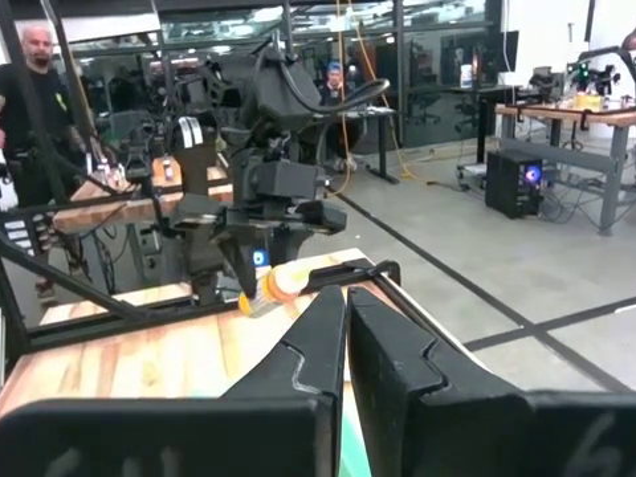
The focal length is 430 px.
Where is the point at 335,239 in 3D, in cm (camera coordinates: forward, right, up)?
(349.7, 14.3, -0.5)

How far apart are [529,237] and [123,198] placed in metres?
2.773

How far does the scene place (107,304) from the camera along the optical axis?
82.7 cm

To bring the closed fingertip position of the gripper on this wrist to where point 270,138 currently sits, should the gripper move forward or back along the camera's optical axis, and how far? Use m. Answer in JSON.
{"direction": "forward", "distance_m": 0.322}

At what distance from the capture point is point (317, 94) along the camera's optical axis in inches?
16.35

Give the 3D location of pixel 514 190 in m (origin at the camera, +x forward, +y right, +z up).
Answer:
(3.505, 1.589, 0.391)

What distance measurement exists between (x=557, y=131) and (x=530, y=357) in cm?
235.1

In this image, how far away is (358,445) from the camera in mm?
559

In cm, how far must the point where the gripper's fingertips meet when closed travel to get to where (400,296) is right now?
80.2

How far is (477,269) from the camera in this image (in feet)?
9.296

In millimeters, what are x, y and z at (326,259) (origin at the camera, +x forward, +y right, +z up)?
(1094, 21, -52)

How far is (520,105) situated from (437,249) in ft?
4.691

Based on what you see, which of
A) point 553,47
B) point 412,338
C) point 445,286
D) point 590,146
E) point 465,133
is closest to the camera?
point 412,338

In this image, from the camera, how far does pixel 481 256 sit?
2996 millimetres

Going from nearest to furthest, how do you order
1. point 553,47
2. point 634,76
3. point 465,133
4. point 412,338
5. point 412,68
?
point 412,338 → point 634,76 → point 553,47 → point 412,68 → point 465,133

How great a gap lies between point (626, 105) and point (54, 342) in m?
3.707

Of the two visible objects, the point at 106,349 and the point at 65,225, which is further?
the point at 65,225

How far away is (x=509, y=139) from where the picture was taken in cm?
368.2

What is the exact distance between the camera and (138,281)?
2.624m

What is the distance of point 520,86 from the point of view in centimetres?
363.8

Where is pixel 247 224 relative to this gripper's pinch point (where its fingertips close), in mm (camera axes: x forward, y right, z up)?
(312, -78, 31)

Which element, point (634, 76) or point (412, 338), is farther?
point (634, 76)

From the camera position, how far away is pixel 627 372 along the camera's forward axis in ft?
6.011

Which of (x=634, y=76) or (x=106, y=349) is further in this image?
(x=634, y=76)

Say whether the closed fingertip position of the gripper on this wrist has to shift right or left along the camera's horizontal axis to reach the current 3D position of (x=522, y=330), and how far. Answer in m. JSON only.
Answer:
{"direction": "right", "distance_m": 1.018}

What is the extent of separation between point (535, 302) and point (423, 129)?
3285 mm

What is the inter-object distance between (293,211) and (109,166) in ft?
6.800
